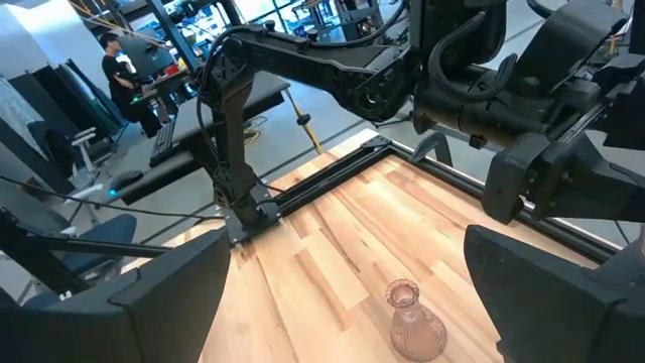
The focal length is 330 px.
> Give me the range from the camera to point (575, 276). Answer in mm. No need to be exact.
The camera is 69 mm from point (575, 276).
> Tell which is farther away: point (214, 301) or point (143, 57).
It's point (143, 57).
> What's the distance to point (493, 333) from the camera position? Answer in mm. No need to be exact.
About 387 mm from the camera.
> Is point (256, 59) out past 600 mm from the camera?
No.
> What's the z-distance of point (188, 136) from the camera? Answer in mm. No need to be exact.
1155 mm, roughly.
